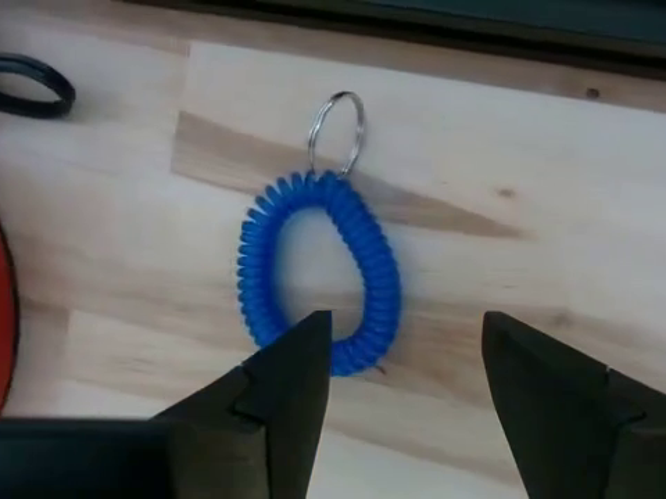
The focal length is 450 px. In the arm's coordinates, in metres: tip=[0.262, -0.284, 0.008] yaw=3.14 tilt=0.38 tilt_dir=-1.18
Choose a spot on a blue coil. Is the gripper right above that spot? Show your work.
Blue coil: at (323, 191)
Spot straight below the gripper: (412, 316)
Error right in the image ≈ -0.024 m
Error up in the image ≈ 0.035 m
Image right, in the arm's axes = (cos(yaw), sin(yaw)) = (cos(3.14), sin(3.14)) = (-1.000, 0.002)
Image up, in the arm's axes = (-sin(yaw), cos(yaw)) = (-0.002, -1.000)
Move = error right · image right + error up · image up = -0.024 · (-1.000, 0.002) + 0.035 · (-0.002, -1.000) = (0.024, -0.035) m
Target = tip + move = (0.262, -0.284) + (0.024, -0.035) = (0.286, -0.319) m
Length of the move = √(0.024² + (-0.035)²) = 0.042 m
Lined up (within 0.02 m)? 0.042 ≥ 0.02, so no
